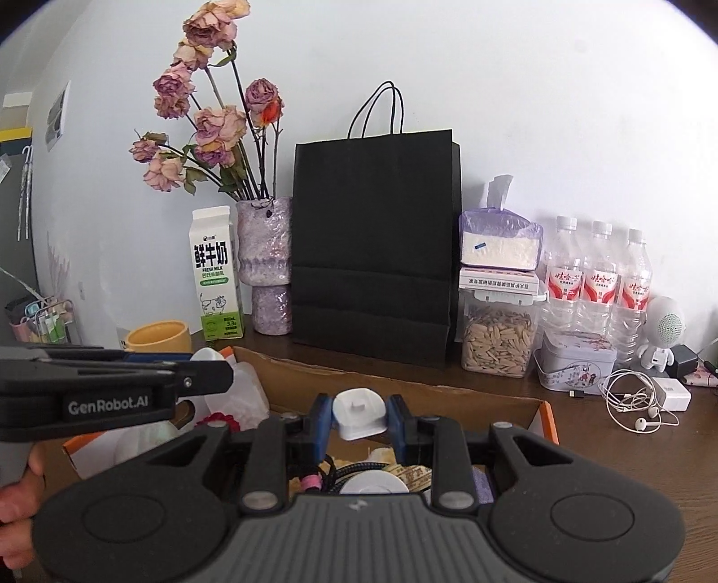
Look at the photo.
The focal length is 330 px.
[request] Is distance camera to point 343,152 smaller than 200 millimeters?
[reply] No
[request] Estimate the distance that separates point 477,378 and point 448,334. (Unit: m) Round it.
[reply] 0.07 meters
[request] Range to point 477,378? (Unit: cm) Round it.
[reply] 43 centimeters
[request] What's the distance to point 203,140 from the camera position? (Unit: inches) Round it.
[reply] 15 inches
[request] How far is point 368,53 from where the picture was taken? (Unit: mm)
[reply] 445 millimeters
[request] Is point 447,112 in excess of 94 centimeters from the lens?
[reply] No
